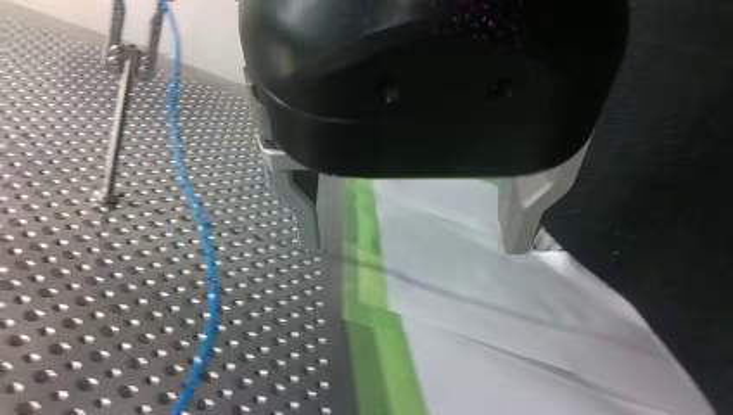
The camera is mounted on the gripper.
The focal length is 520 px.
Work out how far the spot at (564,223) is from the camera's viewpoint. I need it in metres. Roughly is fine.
0.75 metres.
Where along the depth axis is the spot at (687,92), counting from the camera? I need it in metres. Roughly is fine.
0.64 metres.
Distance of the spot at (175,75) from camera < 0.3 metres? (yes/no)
No.
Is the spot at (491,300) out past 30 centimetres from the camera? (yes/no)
Yes.
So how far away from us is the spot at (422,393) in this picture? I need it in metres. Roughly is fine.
0.37 metres.
